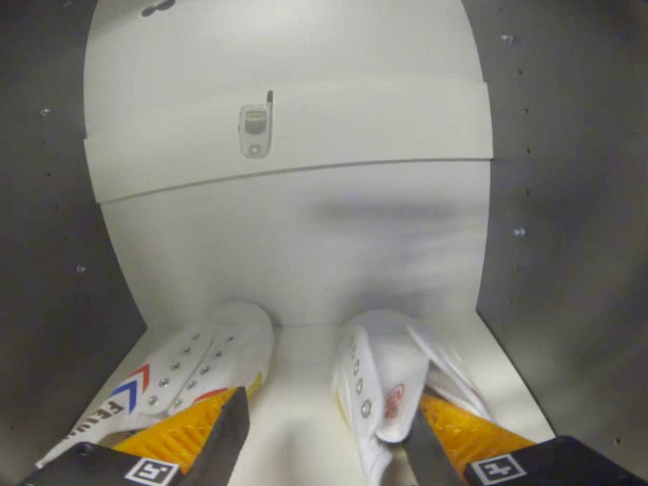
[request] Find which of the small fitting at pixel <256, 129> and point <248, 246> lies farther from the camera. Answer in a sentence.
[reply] Looking at the small fitting at pixel <256, 129> and point <248, 246>, the one further back is point <248, 246>.
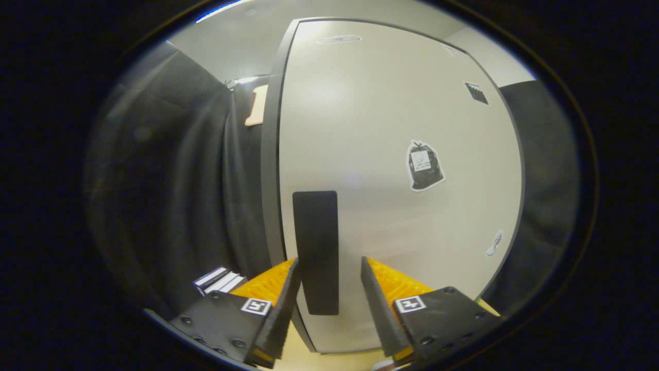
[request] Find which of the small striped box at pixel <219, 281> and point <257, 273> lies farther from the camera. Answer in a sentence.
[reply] Looking at the small striped box at pixel <219, 281> and point <257, 273>, the one further back is point <257, 273>.
